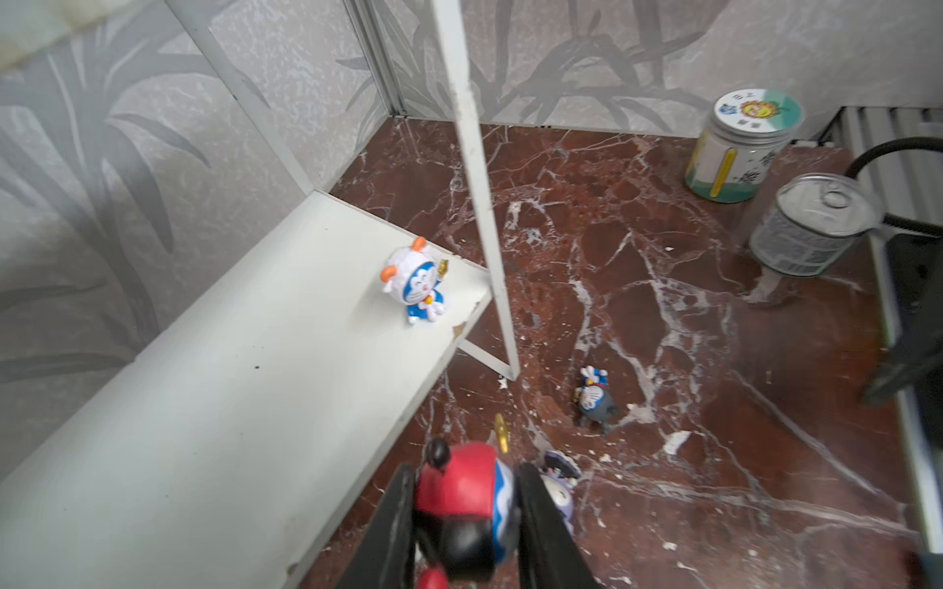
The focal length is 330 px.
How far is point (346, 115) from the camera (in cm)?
62.5
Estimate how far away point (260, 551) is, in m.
0.16
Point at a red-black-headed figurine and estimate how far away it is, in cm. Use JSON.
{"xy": [459, 502], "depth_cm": 7.7}
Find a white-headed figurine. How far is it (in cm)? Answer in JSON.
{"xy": [415, 285], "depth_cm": 17.6}
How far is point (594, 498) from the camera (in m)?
0.28
